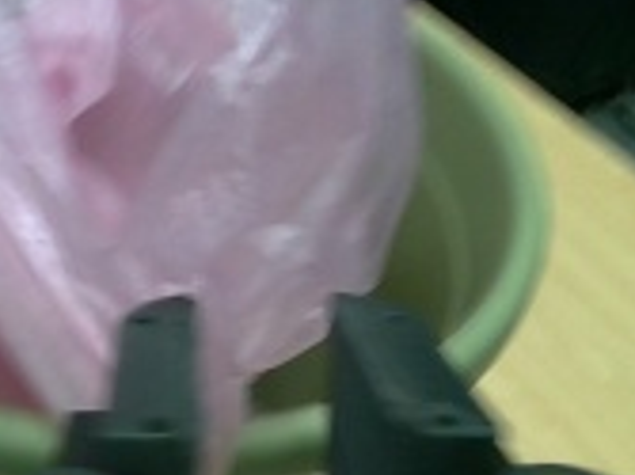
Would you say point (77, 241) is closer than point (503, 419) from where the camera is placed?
Yes

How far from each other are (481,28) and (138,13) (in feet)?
5.775

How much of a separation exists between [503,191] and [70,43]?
11.7cm

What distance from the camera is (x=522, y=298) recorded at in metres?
0.190

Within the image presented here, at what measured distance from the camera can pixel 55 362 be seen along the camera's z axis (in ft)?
0.437

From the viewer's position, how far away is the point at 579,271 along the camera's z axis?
531mm

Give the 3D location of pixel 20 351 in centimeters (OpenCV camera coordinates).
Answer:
(-5.2, 2.0, 13.7)

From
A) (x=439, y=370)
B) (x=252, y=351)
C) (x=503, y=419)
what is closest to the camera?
(x=439, y=370)

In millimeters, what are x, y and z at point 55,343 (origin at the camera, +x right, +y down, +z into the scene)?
(-44, 18, 134)

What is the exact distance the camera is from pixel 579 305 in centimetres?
50.6

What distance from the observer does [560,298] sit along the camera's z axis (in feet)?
1.661

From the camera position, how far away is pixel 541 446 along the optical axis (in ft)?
1.377

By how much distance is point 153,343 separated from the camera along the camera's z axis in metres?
0.092

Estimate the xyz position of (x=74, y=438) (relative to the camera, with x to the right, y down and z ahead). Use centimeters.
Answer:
(-2.3, 1.9, 7.4)

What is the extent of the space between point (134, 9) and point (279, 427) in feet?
0.303

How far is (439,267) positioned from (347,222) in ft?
0.297

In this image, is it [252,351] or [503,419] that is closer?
[252,351]

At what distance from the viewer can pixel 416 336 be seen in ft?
0.320

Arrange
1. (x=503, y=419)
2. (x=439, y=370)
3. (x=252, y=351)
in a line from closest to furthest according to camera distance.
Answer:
(x=439, y=370), (x=252, y=351), (x=503, y=419)

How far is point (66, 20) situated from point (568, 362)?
1.212ft

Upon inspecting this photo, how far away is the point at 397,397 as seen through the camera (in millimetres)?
82

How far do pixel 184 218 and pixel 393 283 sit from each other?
13.7 centimetres
